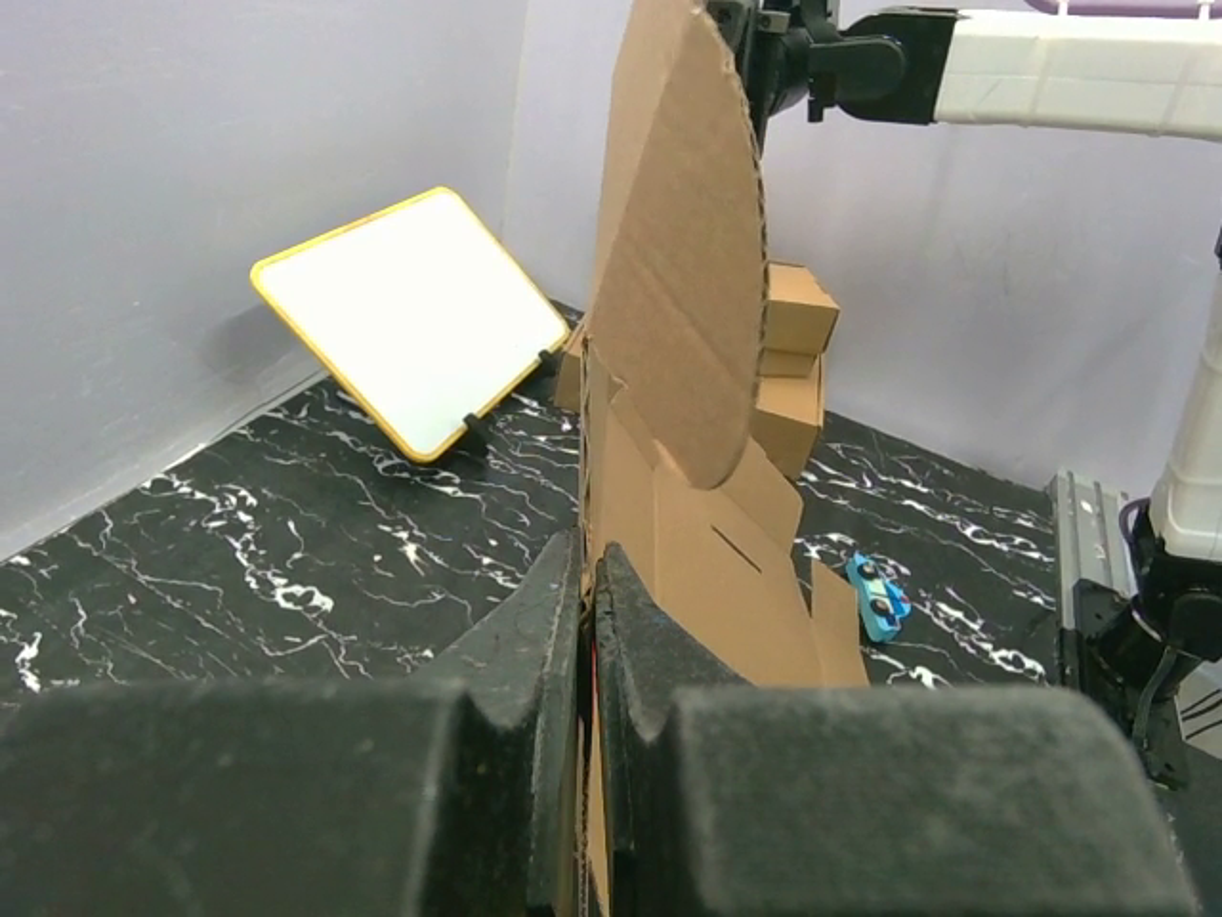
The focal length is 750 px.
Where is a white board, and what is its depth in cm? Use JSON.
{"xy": [409, 297], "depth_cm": 69.2}
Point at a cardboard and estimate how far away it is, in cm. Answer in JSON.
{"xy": [799, 325], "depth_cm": 73.1}
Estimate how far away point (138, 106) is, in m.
0.508
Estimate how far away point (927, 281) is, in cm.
79.4
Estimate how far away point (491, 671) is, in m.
0.082
